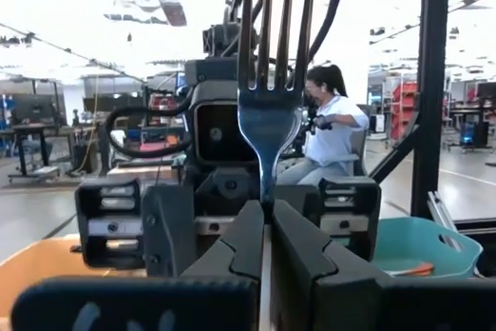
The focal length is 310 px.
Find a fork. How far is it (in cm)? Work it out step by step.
Pixel: (269, 106)
Edges: (237, 99), (302, 104)
Size in the image = sqrt((302 - 237)**2 + (104 - 99)**2) = 65 px
Actual size ~ 2.3 cm
Depth = focal length * actual size / size in the image = 310 * 2.3 / 65 = 11.0 cm
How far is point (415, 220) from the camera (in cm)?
52.9
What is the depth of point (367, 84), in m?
5.143
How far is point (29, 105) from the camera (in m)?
4.979
